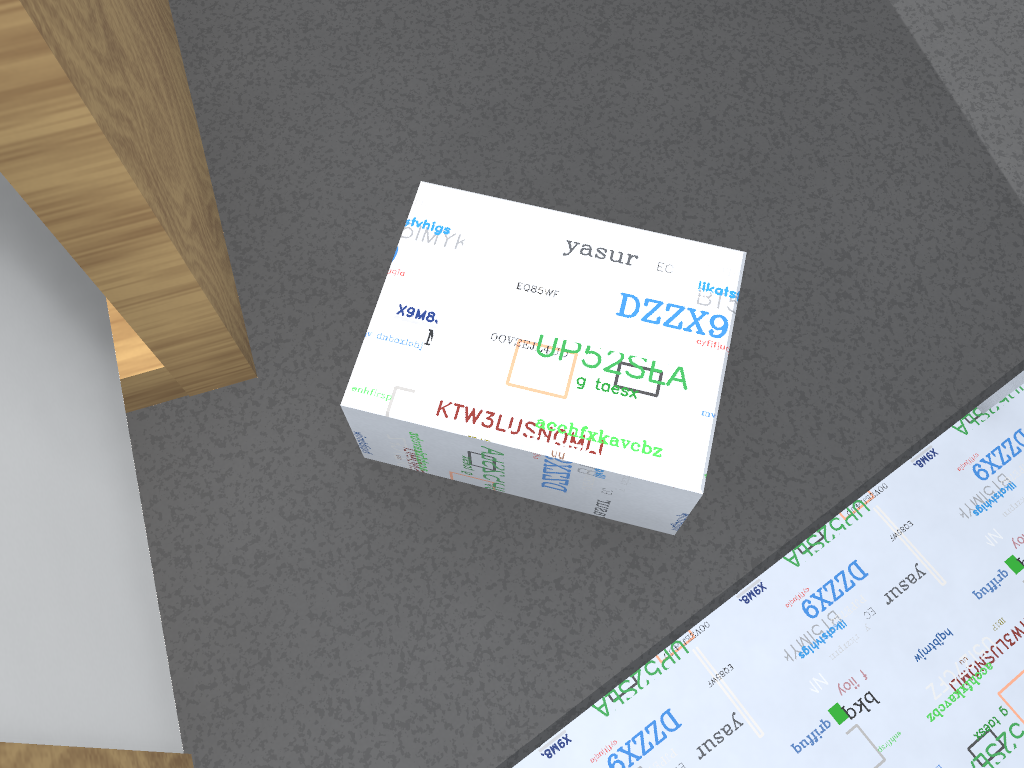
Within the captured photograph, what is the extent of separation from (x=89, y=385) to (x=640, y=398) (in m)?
0.113

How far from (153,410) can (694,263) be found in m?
0.135

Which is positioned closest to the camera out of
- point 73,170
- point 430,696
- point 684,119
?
point 73,170

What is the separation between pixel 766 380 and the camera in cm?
22.6

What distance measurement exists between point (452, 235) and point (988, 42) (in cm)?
18.4

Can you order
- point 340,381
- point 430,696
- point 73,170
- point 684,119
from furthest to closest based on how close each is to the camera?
point 684,119
point 340,381
point 430,696
point 73,170

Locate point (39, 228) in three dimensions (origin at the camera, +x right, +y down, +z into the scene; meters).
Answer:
(-0.096, -0.032, 0.183)

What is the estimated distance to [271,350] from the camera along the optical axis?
0.752ft

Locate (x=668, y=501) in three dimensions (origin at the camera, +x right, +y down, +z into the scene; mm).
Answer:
(33, 25, 189)

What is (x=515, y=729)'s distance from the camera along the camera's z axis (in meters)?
0.194

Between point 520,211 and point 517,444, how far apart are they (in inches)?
2.19

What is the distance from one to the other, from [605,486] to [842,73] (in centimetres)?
15.6

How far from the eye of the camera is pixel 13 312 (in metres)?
0.157

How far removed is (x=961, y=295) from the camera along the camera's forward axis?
23.6 centimetres

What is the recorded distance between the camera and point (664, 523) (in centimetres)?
20.3

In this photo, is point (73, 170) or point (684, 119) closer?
point (73, 170)

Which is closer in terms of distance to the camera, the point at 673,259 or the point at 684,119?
the point at 673,259

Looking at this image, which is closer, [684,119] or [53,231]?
[53,231]

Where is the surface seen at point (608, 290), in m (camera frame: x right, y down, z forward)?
(0.021, -0.020, 0.196)

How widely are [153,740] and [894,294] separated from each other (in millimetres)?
200

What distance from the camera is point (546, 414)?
7.27 inches

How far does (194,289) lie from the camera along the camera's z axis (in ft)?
0.605

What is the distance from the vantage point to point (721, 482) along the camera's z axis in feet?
0.708
